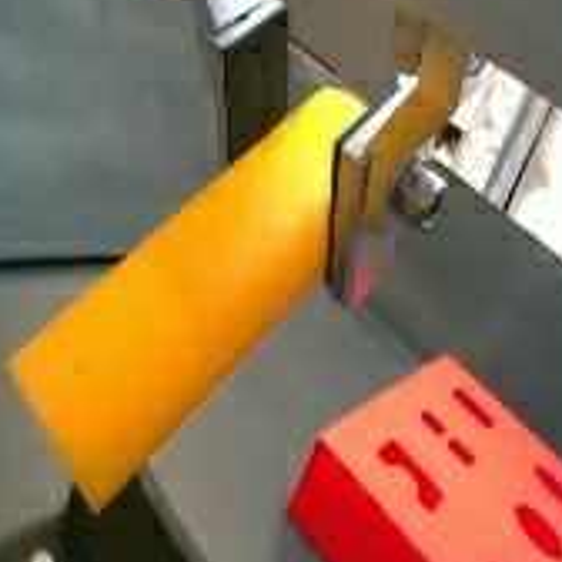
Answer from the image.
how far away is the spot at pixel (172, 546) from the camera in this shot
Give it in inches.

7.9

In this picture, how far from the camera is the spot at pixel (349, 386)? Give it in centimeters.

47.1

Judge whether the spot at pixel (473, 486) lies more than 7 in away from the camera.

yes

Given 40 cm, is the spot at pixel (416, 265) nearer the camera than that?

no

